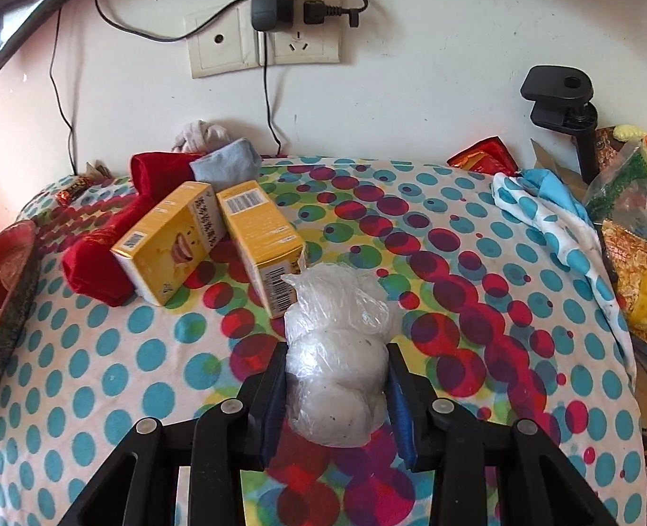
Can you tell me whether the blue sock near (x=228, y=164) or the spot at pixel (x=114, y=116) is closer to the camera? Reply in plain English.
Of the spot at pixel (x=114, y=116) and the blue sock near (x=228, y=164), the one nearer the lens is the blue sock near (x=228, y=164).
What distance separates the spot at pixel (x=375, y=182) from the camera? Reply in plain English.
The range from the camera to the spot at pixel (x=375, y=182) is 11.4 in.
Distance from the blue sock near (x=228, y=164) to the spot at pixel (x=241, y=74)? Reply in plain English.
distance from the spot at pixel (x=241, y=74) to the blue sock near (x=228, y=164) is roughly 5.6 in
